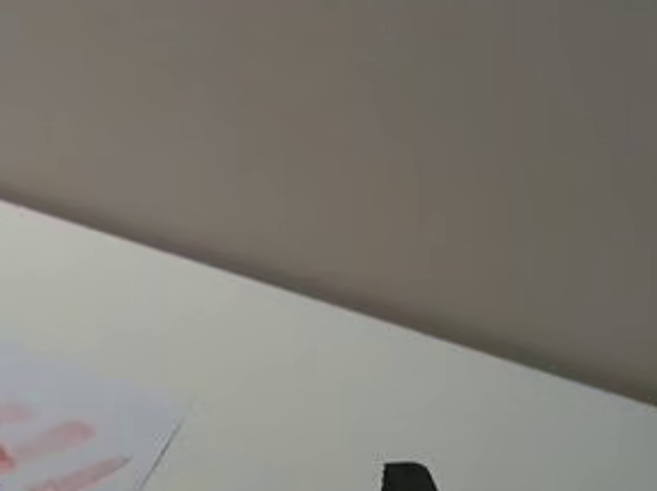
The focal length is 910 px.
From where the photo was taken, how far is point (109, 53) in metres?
0.422

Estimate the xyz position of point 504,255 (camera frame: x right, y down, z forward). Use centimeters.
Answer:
(7.7, 0.5, 42.3)

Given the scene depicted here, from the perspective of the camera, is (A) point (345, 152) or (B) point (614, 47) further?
(A) point (345, 152)

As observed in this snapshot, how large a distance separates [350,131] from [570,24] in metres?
0.099

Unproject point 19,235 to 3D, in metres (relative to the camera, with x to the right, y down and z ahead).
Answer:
(-0.150, -0.005, 0.423)

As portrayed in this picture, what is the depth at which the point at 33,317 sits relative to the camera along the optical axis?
0.373 metres

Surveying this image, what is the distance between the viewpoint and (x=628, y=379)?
434mm

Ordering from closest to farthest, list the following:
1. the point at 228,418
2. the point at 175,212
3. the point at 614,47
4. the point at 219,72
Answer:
the point at 228,418, the point at 614,47, the point at 219,72, the point at 175,212

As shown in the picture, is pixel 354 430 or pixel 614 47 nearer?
pixel 354 430

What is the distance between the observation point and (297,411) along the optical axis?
14.08 inches

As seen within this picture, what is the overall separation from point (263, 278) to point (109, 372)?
115 mm

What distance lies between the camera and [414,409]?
1.219ft

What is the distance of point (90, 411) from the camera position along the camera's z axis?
334mm

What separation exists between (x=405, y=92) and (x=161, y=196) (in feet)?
0.422

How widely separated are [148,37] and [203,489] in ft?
0.699

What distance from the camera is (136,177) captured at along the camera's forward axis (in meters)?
0.443

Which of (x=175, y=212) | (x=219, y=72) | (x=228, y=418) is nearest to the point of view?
(x=228, y=418)

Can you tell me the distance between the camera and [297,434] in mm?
347

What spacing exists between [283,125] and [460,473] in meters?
0.172

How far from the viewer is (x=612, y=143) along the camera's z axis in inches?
15.57

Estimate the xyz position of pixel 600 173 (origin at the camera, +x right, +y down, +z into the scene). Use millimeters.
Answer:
(111, -30, 401)

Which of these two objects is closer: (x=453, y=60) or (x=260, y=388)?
(x=260, y=388)

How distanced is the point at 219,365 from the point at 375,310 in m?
0.102
